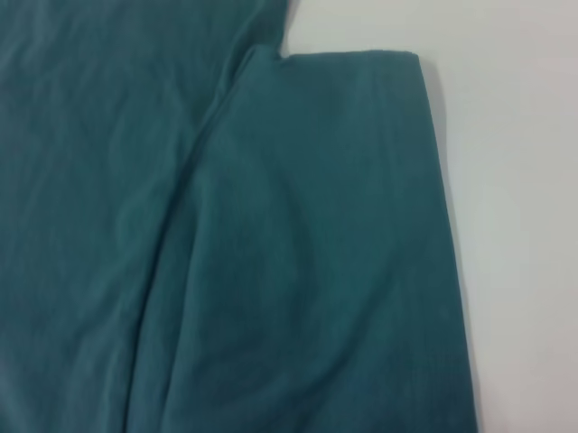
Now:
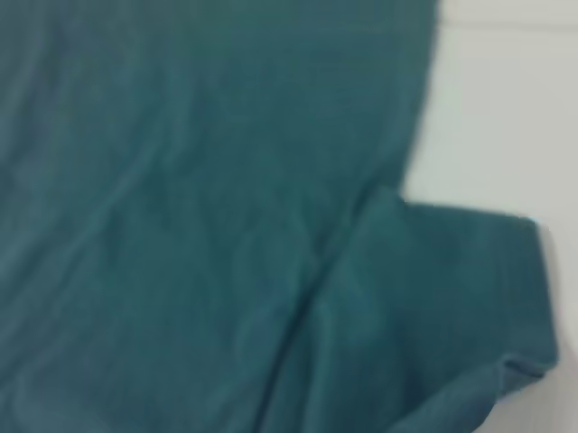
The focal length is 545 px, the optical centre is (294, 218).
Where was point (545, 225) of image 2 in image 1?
[428, 58]
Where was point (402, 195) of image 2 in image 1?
[280, 52]
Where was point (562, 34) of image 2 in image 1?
out of view
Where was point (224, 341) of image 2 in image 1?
[109, 231]
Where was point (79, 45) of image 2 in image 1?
out of view
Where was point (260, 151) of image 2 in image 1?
[129, 31]
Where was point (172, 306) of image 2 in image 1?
[52, 206]
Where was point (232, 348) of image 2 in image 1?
[118, 237]
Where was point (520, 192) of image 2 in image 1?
[403, 32]
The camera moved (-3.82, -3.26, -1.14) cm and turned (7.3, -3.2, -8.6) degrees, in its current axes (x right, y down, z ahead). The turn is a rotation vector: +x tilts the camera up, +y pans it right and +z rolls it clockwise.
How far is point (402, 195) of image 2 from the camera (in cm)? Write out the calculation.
In image 1: (280, 52)
Lens distortion: small
With the camera's turn undone = (280, 52) rotated by (-7.3, 3.2, 8.6) degrees = (330, 127)
Parallax in x = 330 - 402 = -72 px
Pixels from centre = 330 - 294 = 36 px
Depth = (focal length * move right - pixels from centre * move ahead) / parallax = (545 * (-3.82) - 36 * (-1.14)) / (-72) = (-2081.9 - (-41.04)) / (-72) = -2040.86 / (-72) = 28.3 cm
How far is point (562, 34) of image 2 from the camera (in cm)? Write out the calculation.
In image 1: out of view, so can't triangulate
Depth by eye ~ 33.4 cm
